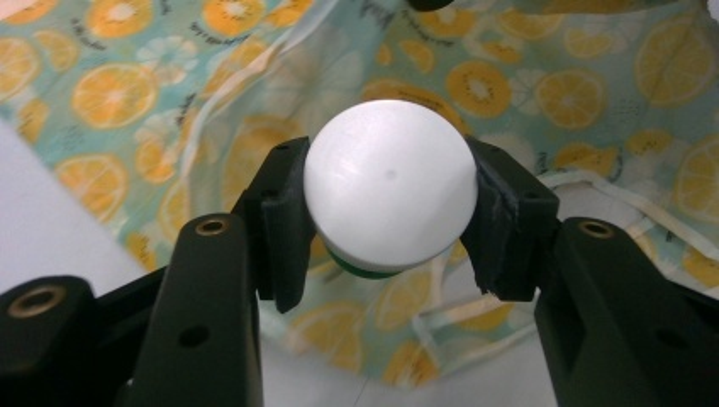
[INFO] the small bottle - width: 38 mm
